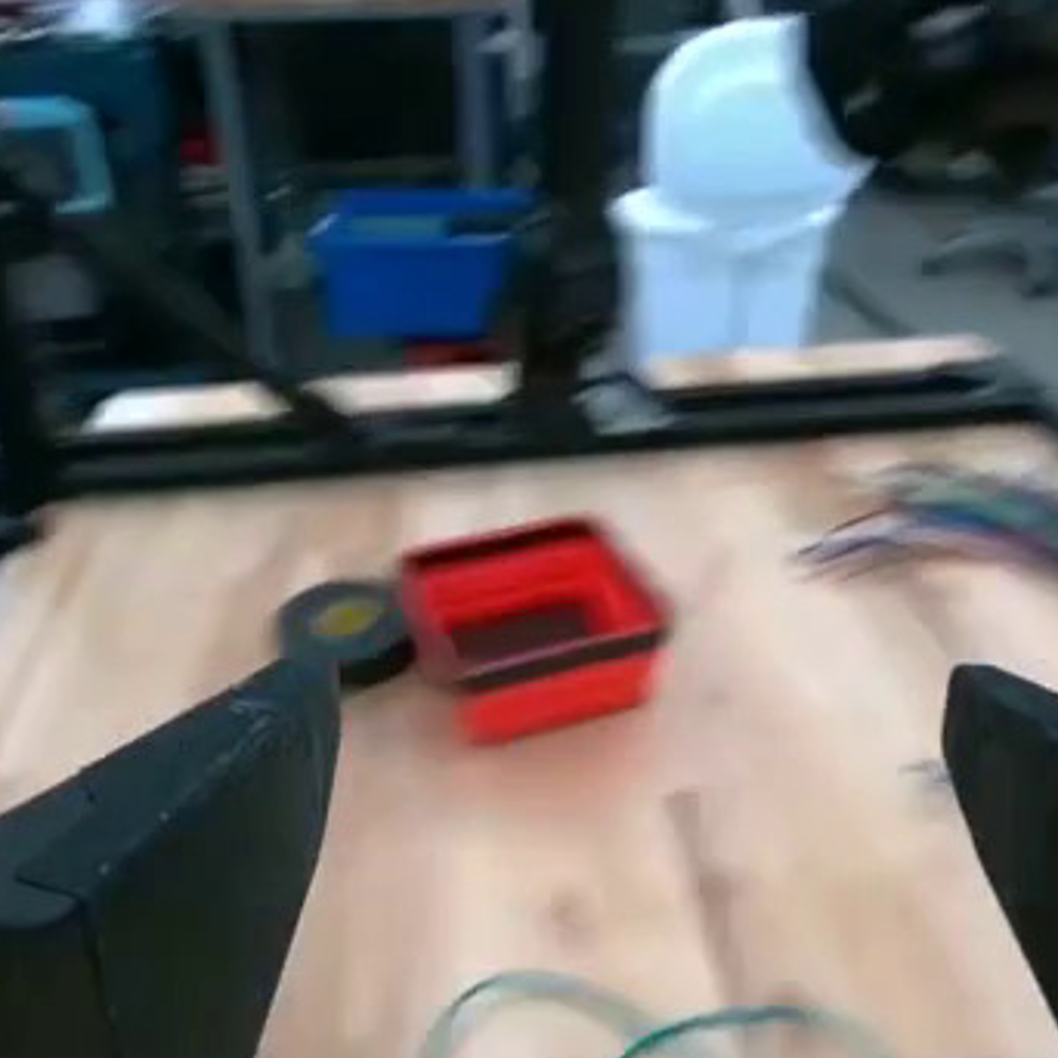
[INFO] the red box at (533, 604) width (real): 4.7 inches
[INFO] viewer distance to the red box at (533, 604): 21.7 inches
